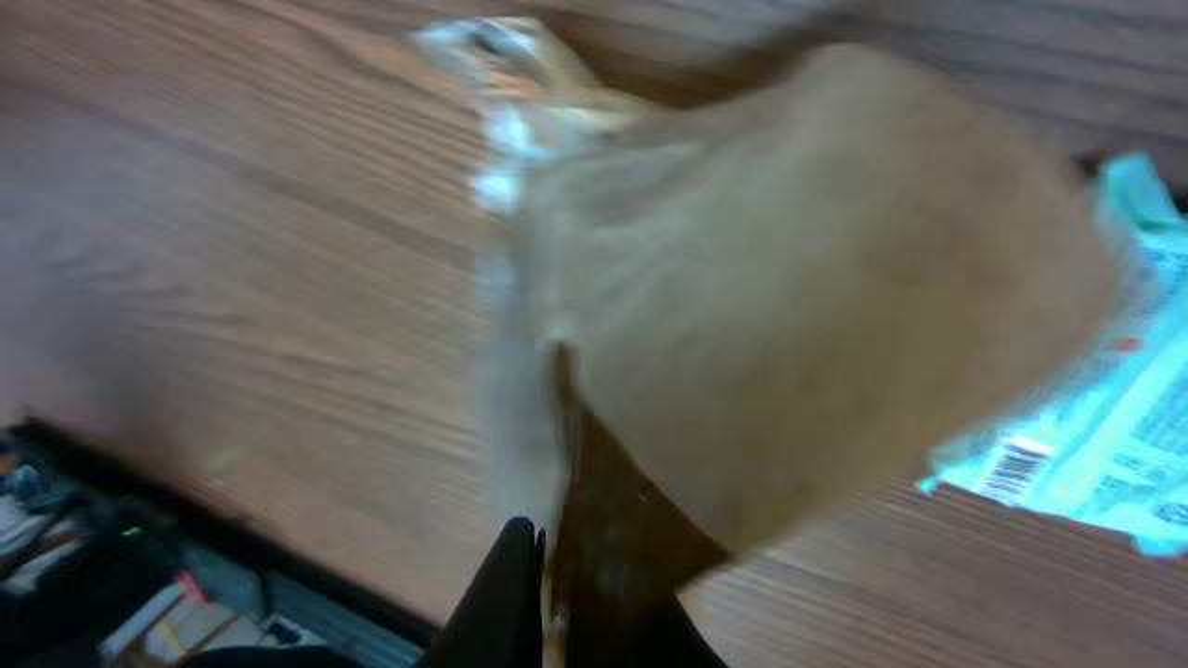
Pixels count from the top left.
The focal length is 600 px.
* **grip width for the barcode (centimetres):** 1.6
* **range to the barcode (centimetres):** 19.5
